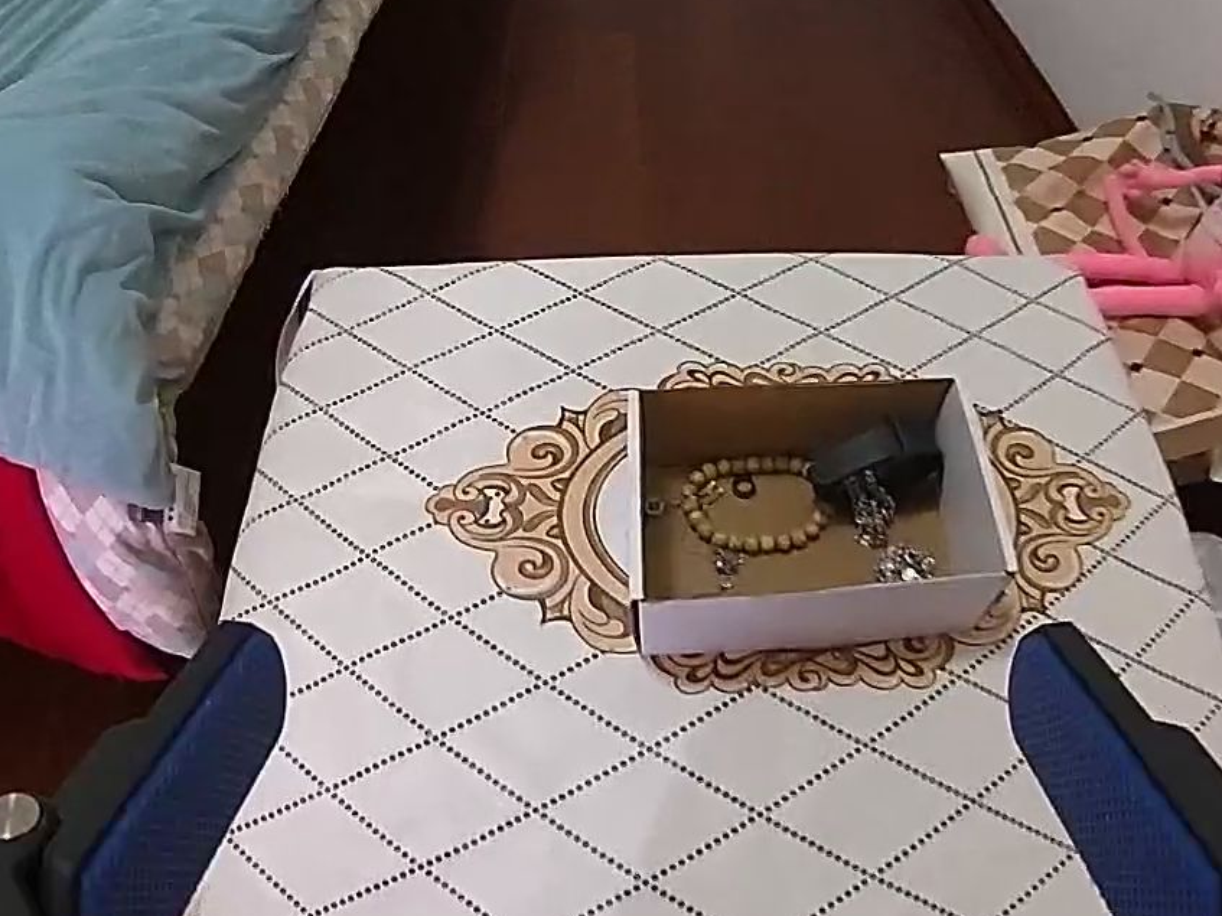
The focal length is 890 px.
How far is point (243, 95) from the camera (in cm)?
68.5
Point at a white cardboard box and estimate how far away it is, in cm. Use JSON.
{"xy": [678, 427], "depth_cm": 48.3}
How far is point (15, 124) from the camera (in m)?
0.496
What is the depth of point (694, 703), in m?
0.423
